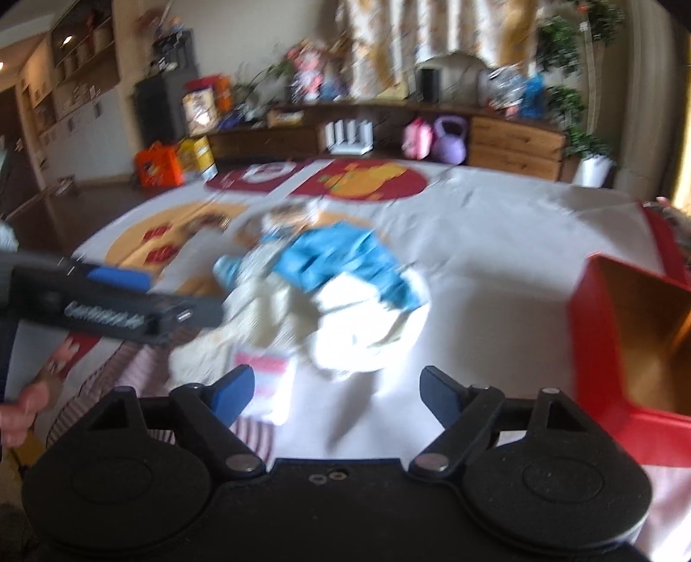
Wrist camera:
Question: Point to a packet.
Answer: [268, 381]

